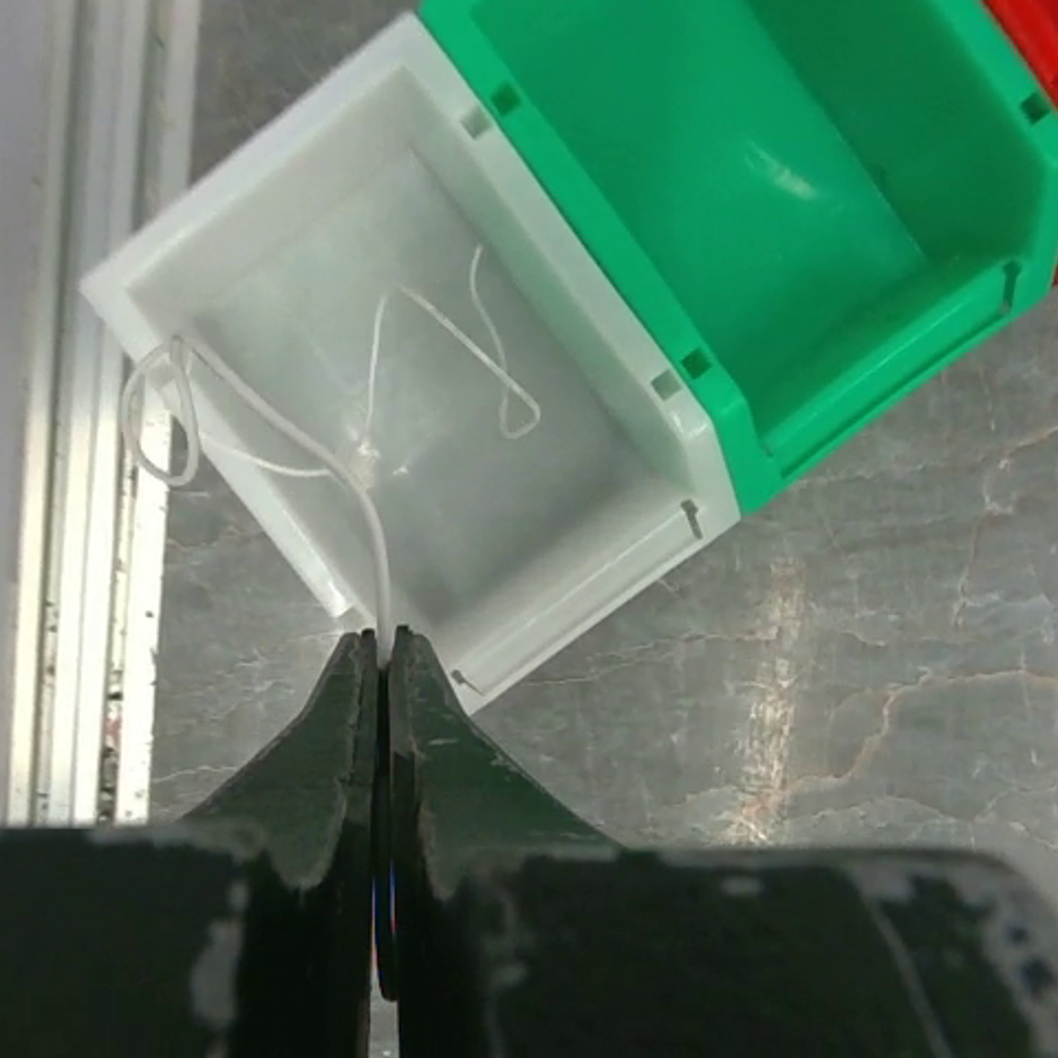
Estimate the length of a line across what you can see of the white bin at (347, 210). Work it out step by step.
Physical span ≈ 18.1 cm
Edges: (244, 148), (595, 621)
Span in the image = √((595 − 244)² + (621 − 148)²) = 589 px
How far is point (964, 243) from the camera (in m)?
0.305
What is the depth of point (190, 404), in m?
0.271
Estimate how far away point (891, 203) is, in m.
0.327
